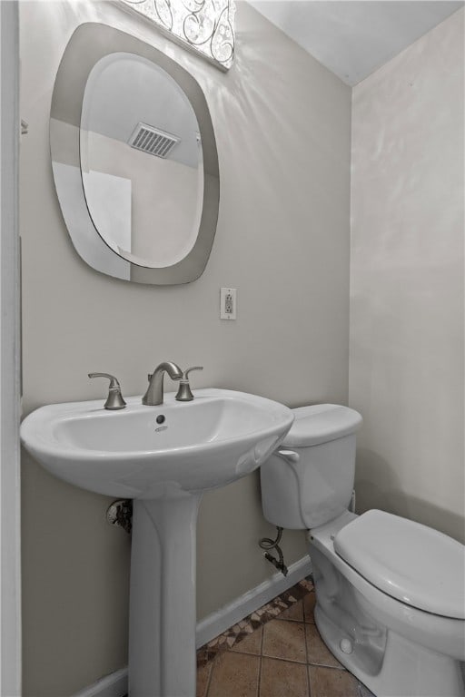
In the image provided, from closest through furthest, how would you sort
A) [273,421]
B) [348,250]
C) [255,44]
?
1. [273,421]
2. [255,44]
3. [348,250]

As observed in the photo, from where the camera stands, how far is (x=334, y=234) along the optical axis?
156 cm

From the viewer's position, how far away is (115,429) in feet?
2.70

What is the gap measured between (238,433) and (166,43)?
118 centimetres

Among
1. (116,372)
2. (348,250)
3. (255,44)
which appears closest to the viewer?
(116,372)

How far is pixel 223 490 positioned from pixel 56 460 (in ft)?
2.43

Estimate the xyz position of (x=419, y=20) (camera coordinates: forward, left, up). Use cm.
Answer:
(131, -70, 124)

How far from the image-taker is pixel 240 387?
4.04 ft

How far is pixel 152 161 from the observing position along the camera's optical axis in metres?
1.02

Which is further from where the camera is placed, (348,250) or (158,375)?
(348,250)

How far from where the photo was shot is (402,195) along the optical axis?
144cm

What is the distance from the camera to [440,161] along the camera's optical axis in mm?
1318

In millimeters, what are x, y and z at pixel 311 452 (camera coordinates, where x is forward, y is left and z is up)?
(1114, -253, -335)

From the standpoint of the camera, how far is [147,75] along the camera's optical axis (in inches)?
39.8

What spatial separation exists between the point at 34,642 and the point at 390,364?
4.83 ft

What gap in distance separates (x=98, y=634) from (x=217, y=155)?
57.9 inches

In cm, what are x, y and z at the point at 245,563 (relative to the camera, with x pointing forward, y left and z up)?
(124, -5, -77)

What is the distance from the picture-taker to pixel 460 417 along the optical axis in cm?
127

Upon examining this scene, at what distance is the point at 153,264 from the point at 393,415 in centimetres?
115

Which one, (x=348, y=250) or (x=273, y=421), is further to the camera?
(x=348, y=250)

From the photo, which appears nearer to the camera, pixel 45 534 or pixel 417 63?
pixel 45 534

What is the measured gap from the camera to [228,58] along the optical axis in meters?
1.16

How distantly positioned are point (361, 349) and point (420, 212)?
0.61 metres
